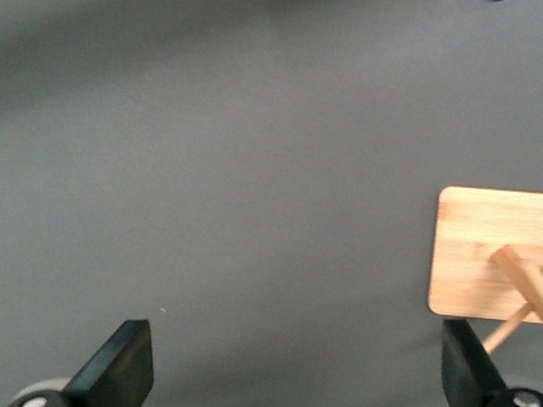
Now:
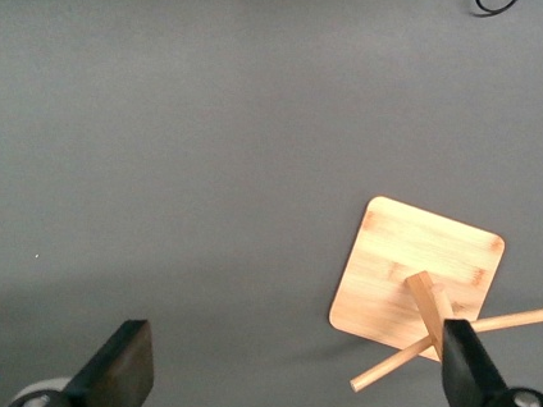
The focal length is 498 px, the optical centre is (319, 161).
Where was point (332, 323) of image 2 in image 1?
[433, 309]
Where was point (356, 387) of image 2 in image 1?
hidden
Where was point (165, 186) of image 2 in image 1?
[256, 223]
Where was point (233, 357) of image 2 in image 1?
[352, 360]
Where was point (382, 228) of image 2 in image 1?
[458, 215]
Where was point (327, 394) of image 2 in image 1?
hidden
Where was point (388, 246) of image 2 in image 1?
[467, 229]
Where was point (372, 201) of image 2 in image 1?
[442, 192]
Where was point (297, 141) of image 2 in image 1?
[361, 156]
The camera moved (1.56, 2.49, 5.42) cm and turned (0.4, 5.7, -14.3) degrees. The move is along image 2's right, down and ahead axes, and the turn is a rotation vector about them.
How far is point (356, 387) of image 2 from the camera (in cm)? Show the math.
Same point in image 1: hidden, so can't triangulate
Estimated depth ≈ 44.6 cm
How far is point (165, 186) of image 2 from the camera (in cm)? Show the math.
Same point in image 1: (256, 223)
Lens distortion: small
Corrected for the turn = (256, 223) rotated by (-0.4, -5.7, 14.3) degrees = (191, 204)
Parallax in x = 191 - 165 = 26 px
Pixels from centre = 191 - 319 = -128 px
Depth = (focal length * move right - pixels from centre * move ahead) / parallax = (498 * 1.56 - (-128) * 5.42) / 26 = (776.88 - (-693.76)) / 26 = 1470.64 / 26 = 56.6 cm
